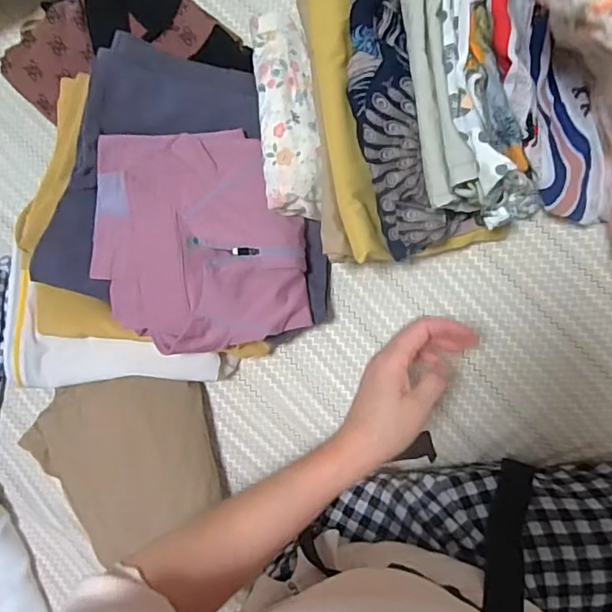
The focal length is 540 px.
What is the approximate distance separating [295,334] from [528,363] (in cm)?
24.0

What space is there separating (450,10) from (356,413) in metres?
0.32

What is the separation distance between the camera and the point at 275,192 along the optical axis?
48.6 centimetres

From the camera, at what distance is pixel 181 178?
0.52 m

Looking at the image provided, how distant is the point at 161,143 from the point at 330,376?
0.29 metres

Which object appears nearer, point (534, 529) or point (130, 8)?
point (534, 529)

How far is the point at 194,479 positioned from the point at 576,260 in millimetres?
442

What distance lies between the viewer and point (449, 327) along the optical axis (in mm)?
426

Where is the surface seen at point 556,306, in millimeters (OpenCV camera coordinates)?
(250, 1, 544)

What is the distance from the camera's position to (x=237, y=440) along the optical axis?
0.60m

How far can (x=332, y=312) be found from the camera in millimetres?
576

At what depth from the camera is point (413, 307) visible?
564mm

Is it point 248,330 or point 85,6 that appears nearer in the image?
point 248,330

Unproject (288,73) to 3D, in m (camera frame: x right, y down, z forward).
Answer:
(-0.017, -0.217, 0.507)

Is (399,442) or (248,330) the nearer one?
(399,442)

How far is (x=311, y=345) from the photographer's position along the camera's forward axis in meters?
0.58

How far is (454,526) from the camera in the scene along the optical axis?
1.627 feet

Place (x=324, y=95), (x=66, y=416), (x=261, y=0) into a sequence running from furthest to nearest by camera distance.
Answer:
1. (x=261, y=0)
2. (x=66, y=416)
3. (x=324, y=95)

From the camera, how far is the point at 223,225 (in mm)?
511

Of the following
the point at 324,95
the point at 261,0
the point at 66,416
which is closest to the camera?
the point at 324,95

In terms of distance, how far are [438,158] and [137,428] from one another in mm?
376

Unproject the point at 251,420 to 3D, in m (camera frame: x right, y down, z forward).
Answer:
(-0.060, 0.127, 0.596)

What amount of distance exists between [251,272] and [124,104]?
21.2cm
